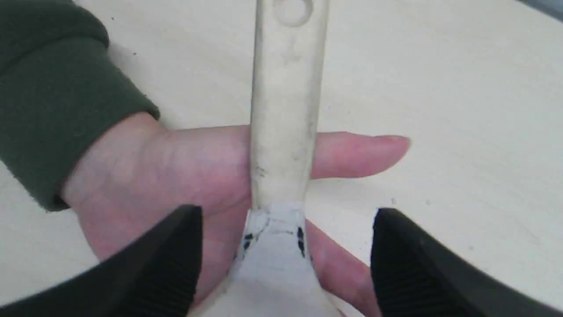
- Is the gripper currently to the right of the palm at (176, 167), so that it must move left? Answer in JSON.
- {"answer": true}
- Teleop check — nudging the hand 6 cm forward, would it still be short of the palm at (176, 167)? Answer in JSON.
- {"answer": false}
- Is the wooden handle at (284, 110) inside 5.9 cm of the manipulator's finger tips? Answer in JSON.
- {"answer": true}
